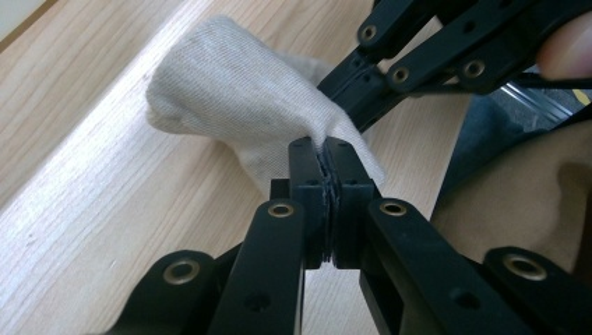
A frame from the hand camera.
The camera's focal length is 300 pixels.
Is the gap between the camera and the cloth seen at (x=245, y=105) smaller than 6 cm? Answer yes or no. no
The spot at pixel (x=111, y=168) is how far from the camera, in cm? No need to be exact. 13 cm
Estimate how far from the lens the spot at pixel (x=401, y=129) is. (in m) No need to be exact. 0.17 m
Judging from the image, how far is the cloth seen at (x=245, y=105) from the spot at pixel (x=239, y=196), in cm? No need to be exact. 7 cm
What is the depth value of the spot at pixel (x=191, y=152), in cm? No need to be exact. 14 cm
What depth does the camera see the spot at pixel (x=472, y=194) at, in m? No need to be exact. 0.21 m
